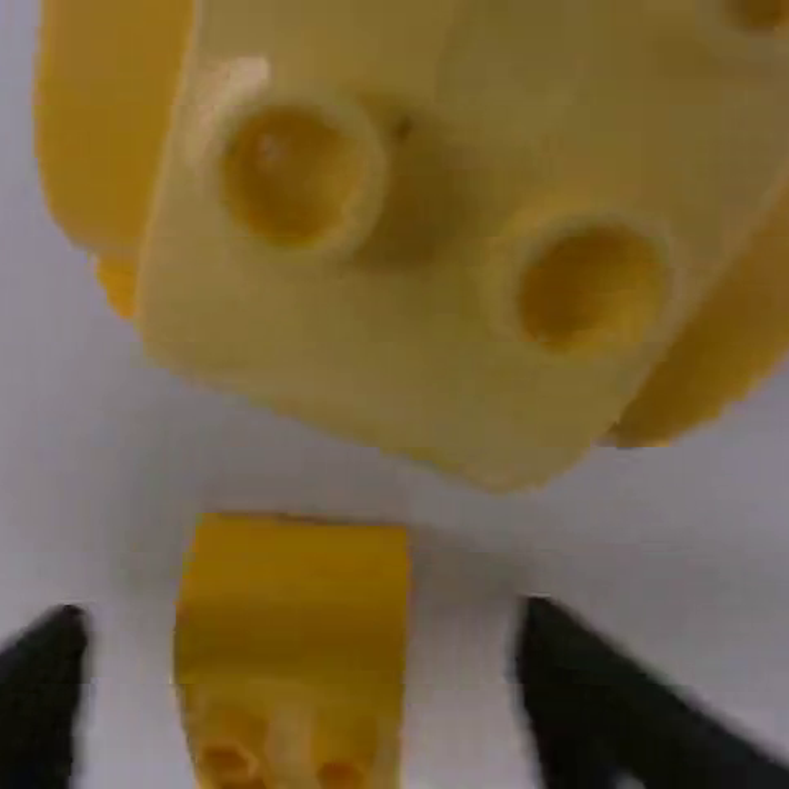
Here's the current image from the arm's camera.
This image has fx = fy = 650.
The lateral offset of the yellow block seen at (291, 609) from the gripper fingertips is 0.2 cm to the left.
